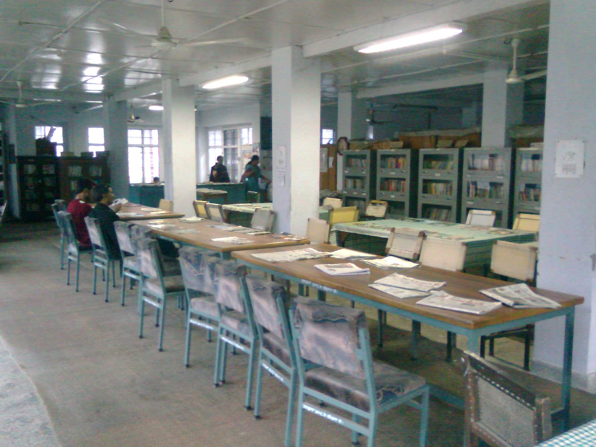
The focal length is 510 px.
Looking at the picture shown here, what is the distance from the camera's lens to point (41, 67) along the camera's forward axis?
8.51 m

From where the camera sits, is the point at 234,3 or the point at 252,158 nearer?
the point at 234,3

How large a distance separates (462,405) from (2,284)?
579 centimetres

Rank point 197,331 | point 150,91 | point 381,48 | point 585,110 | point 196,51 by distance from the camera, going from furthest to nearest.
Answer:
point 150,91 > point 196,51 > point 381,48 > point 197,331 > point 585,110

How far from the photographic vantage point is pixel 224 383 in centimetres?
354

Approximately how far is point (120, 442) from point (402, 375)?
1572 mm

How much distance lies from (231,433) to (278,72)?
5.26 metres

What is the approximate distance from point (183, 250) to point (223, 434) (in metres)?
1.29

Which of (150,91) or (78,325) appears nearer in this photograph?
(78,325)

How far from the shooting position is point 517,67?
8.23m

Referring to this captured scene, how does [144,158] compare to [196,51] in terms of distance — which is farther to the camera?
[144,158]

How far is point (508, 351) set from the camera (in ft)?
14.0

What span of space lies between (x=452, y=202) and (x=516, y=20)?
3902 mm

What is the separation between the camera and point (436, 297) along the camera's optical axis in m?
2.79

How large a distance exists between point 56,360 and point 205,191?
752 cm

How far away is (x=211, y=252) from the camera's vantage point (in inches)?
148

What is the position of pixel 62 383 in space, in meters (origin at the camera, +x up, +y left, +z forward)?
(-1.11, 1.63, 3.54)

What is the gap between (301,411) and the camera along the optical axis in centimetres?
254

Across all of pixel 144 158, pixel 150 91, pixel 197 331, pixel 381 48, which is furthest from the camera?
pixel 144 158

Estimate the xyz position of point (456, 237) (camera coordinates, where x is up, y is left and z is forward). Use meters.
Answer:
(-0.15, -1.66, 5.37)

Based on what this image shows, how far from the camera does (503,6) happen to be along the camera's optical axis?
457cm

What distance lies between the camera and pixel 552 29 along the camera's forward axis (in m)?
3.60

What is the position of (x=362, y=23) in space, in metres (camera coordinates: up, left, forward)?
(2.24, -0.72, 5.72)
